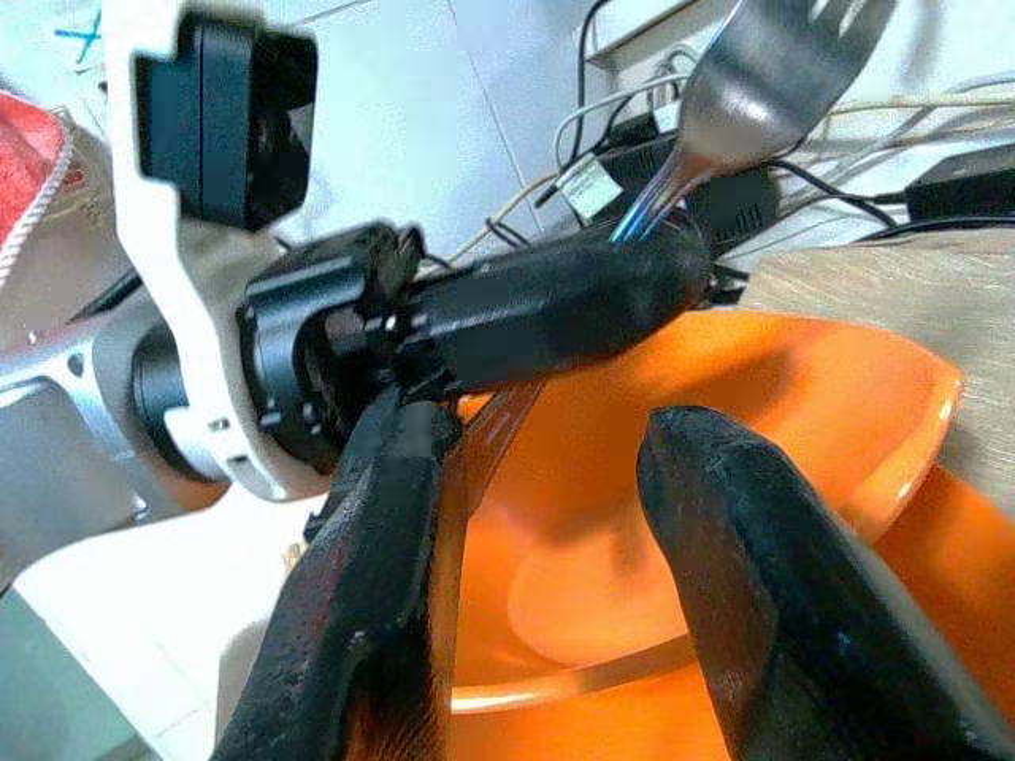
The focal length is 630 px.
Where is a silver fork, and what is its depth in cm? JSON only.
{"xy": [784, 59], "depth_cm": 11.8}
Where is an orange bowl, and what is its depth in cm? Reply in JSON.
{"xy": [568, 611], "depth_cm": 20.9}
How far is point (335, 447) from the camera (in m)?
0.144
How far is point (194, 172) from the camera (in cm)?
12.9
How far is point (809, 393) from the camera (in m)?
0.203
